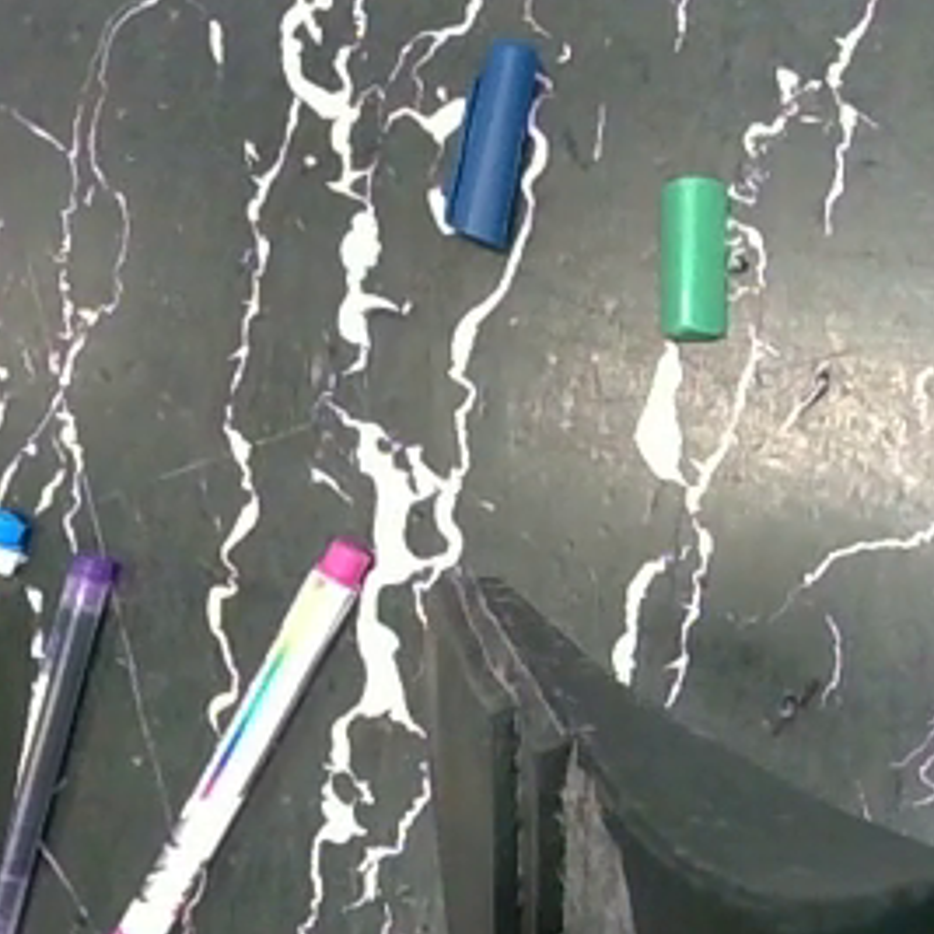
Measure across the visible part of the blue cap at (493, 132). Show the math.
Actual span: about 4.2 cm
Edge pixels: (474, 238), (510, 38)
Span in the image = sqrt((510 - 474)^2 + (238 - 38)^2) = 203 px
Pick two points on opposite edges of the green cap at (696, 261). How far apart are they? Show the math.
Actual span: about 3.2 cm
Edge pixels: (696, 176), (696, 341)
Span in the image = 341 - 176 = 165 px
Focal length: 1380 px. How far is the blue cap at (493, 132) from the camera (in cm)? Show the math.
Depth = focal length * actual span / span in the image = 1380 * 4.2 / 203 = 28.6 cm
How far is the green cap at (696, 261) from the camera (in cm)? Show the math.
Depth = focal length * actual span / span in the image = 1380 * 3.2 / 165 = 26.8 cm
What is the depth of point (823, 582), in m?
0.264
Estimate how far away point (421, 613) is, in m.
0.292
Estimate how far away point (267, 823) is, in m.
0.301
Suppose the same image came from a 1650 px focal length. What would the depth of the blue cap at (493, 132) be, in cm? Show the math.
Depth = focal length * actual span / span in the image = 1650 * 4.2 / 203 = 34.1 cm
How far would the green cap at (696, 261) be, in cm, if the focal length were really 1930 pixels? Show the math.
Depth = focal length * actual span / span in the image = 1930 * 3.2 / 165 = 37.4 cm
